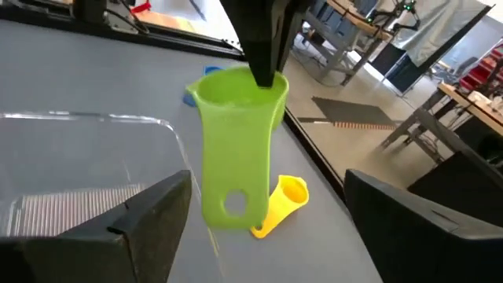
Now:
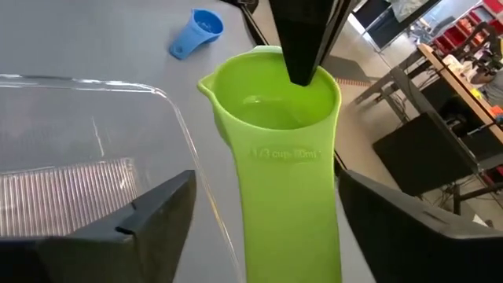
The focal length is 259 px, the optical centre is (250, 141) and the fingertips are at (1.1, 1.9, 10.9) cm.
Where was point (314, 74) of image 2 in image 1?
[273, 78]
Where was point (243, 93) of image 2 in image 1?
[223, 99]
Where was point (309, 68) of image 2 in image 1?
[267, 72]
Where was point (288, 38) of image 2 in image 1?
[250, 52]
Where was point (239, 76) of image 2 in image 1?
[220, 86]
